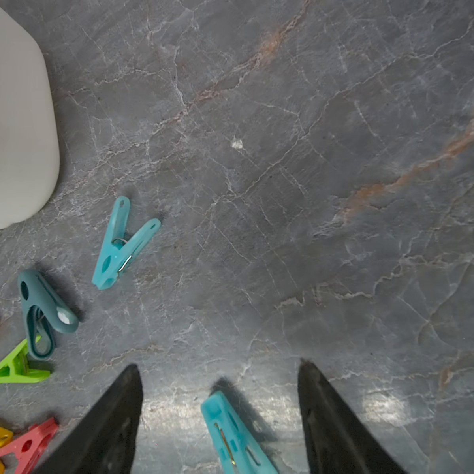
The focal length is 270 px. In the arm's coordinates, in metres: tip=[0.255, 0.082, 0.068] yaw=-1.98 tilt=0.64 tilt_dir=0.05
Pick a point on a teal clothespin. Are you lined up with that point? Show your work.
Teal clothespin: at (233, 434)
Spot straight below the gripper: (247, 337)
Gap right in the image ≈ -0.007 m
Gap up in the image ≈ -0.045 m
Image right, in the arm's axes = (cos(yaw), sin(yaw)) = (cos(-1.98), sin(-1.98)) = (-0.398, -0.917)
Image up, in the arm's axes = (-sin(yaw), cos(yaw)) = (0.917, -0.398)
Move = gap right × image right + gap up × image up = -0.007 × (-0.398, -0.917) + (-0.045) × (0.917, -0.398) = (-0.038, 0.024) m
New position = tip + move = (0.255, 0.082) + (-0.038, 0.024) = (0.217, 0.106) m
Length of the move = √((-0.038)² + 0.024²) = 0.045 m
Lined up (within 0.02 m)? 0.045 ≥ 0.02, so no
